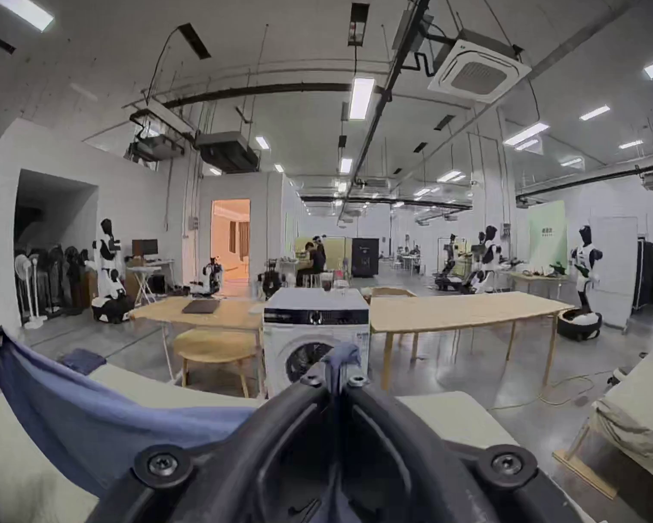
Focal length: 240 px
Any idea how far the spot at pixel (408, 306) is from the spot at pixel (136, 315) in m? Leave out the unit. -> 1.91
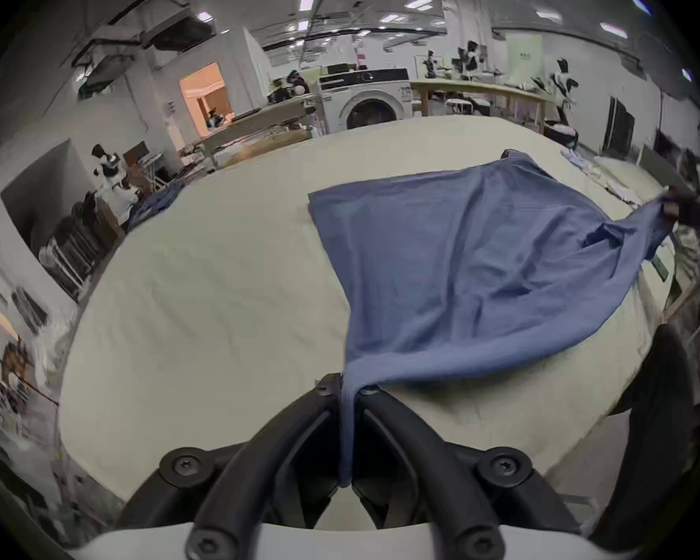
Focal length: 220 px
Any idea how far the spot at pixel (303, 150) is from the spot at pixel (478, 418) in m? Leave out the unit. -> 0.89
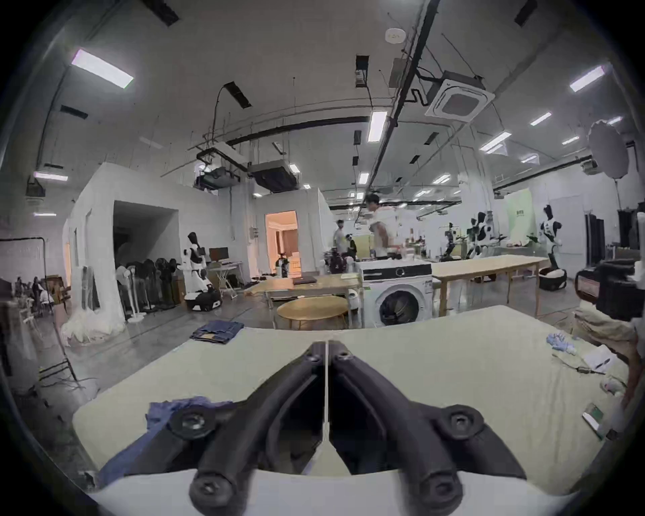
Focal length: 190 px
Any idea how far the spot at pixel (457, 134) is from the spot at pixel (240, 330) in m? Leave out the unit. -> 6.95
